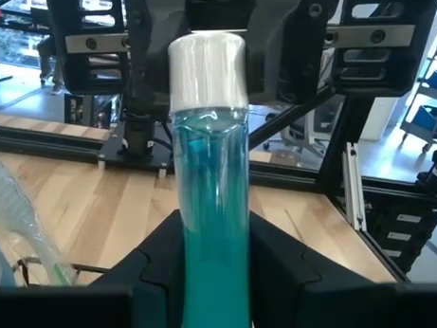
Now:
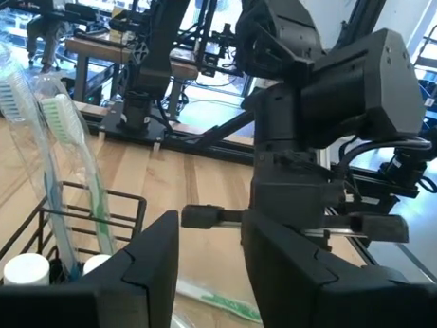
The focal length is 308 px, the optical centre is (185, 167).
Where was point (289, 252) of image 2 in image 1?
on the gripper
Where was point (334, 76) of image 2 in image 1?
moved
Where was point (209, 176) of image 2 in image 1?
hidden
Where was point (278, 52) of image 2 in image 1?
moved
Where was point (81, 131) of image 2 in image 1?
[21, 213]
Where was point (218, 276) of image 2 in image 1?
out of view
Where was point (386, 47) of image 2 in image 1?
moved
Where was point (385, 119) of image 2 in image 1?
moved
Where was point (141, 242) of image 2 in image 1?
on the gripper
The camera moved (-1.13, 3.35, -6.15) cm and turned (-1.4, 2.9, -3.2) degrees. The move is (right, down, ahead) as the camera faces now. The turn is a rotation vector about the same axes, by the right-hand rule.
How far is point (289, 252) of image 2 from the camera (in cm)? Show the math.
In image 1: it moves with the camera, so can't triangulate
Estimated depth ≈ 7.2 cm
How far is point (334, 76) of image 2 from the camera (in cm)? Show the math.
In image 1: it moved, so can't triangulate
Estimated depth ≈ 22.8 cm
